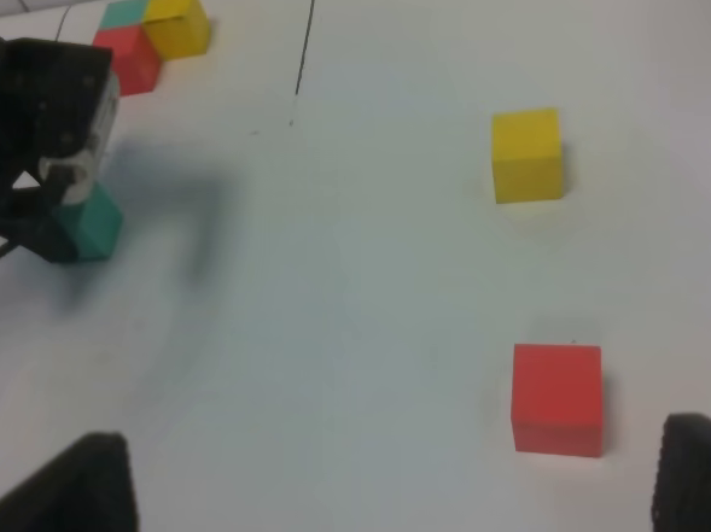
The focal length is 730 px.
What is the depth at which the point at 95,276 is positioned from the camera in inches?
17.78

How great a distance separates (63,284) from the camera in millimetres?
453

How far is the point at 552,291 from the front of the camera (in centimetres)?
38.5

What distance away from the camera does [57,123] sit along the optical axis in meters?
0.347

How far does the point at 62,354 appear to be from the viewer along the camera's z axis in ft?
1.374

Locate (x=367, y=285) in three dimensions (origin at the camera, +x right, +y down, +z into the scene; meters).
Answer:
(0.007, 0.011, 0.411)

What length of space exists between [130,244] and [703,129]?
0.350 meters

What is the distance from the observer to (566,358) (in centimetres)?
32.0

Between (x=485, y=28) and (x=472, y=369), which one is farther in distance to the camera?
(x=485, y=28)

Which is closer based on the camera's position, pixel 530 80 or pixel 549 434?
pixel 549 434

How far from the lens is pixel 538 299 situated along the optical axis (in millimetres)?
383

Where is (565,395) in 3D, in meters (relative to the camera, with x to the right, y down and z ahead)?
(0.089, 0.055, 0.311)

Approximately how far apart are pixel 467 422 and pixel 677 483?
0.243 metres

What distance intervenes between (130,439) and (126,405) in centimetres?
2.1

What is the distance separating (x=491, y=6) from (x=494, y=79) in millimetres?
79

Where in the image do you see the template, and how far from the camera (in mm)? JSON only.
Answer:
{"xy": [143, 38], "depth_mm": 551}

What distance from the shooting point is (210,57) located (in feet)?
1.882
